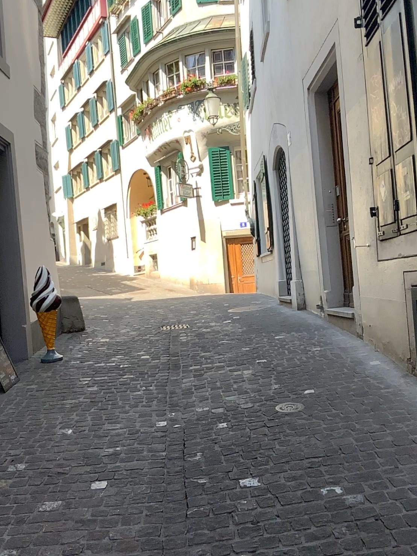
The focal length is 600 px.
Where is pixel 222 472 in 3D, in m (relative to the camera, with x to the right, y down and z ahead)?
(0.07, 1.00, 3.07)

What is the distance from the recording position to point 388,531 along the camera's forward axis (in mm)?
2327

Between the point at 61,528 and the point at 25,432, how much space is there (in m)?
1.35

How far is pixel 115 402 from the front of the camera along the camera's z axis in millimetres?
4408

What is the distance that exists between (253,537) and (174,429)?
4.52 feet

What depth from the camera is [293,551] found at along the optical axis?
2287 millimetres

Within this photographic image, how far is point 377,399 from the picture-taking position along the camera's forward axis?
3.90 meters

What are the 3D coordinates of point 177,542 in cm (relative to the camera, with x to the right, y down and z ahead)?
(-13, 109, 244)

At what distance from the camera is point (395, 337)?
4.67m

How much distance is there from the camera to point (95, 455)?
3.43 meters

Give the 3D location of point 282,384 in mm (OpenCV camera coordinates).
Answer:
(550, 801, 4474)

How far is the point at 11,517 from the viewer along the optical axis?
2.76 metres

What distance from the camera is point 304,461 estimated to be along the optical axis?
308 cm

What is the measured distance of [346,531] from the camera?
7.77 ft
